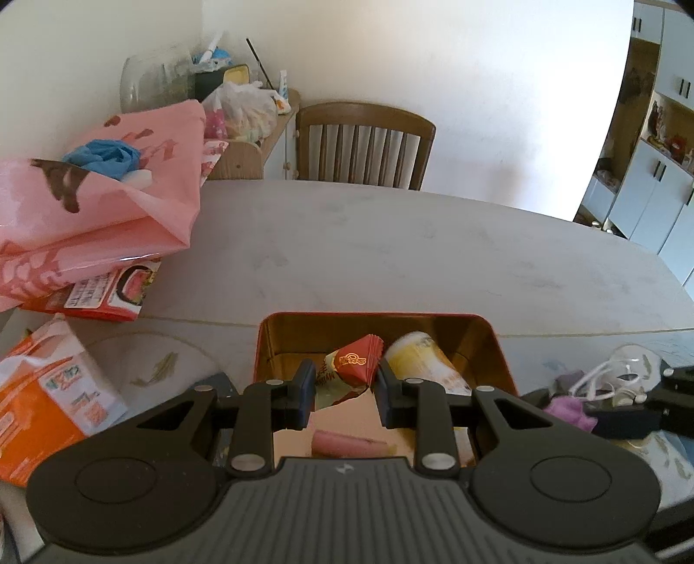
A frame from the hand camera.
Prompt: Of the yellow-white bottle at pixel (427,358) and the red wrapped candy at pixel (354,360), which one is farther from the camera?
A) the yellow-white bottle
B) the red wrapped candy
Response: A)

Prompt: Of the wooden chair at pixel (365,115) and the open red tin at pixel (373,319), which one is farther from the camera?
A) the wooden chair
B) the open red tin
Response: A)

Prompt: Of point (605,180) and point (188,219), which one is farther from the camera?
A) point (605,180)
B) point (188,219)
Response: A)

Prompt: Of point (65,290) and point (299,19), which one is farther from the camera?
A) point (65,290)
B) point (299,19)
Response: B)

Prompt: Of the pink stick at pixel (347,445) and point (396,185), which one is farther from the camera?
A) the pink stick at pixel (347,445)
B) point (396,185)
Response: B)

Prompt: Of point (401,247) and point (462,174), which one is farther from the camera?
A) point (462,174)
B) point (401,247)
Response: A)

